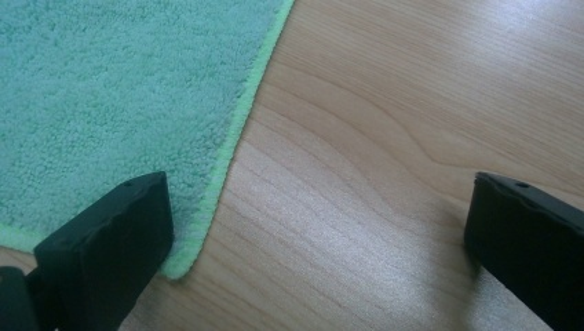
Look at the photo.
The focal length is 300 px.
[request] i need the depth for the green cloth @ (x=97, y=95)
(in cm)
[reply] roughly 12.3 cm
